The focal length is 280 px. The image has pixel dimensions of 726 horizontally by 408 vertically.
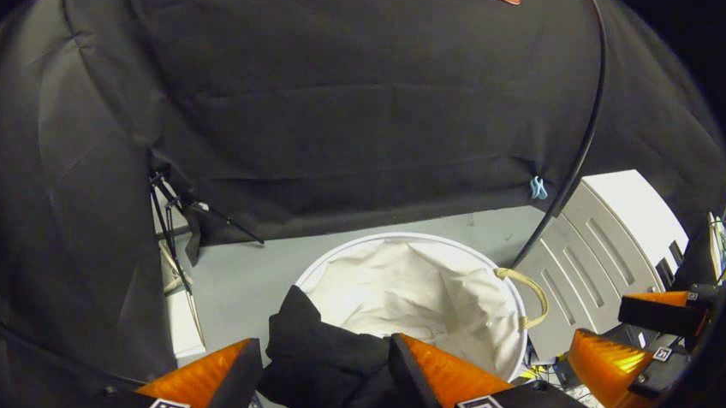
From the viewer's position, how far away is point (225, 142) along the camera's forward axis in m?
0.748

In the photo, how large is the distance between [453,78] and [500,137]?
37.8 centimetres

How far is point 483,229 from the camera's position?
1.220 metres

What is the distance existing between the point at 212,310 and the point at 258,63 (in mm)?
946

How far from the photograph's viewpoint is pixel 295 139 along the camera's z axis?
80.1cm

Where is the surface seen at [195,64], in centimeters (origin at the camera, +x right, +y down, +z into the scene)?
(-42.0, -43.8, 53.8)

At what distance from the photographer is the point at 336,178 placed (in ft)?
3.131

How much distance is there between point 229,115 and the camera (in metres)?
0.685

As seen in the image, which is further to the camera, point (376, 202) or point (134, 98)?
point (376, 202)

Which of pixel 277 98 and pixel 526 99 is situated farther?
pixel 526 99

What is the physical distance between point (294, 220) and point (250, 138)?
0.444 metres

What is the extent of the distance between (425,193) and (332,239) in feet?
1.462

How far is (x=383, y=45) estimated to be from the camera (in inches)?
24.57

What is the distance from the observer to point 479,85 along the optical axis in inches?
30.10

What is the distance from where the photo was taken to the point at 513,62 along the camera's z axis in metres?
0.698

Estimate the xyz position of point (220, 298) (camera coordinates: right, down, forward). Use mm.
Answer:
(-526, 399, 866)

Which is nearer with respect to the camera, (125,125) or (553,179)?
(125,125)
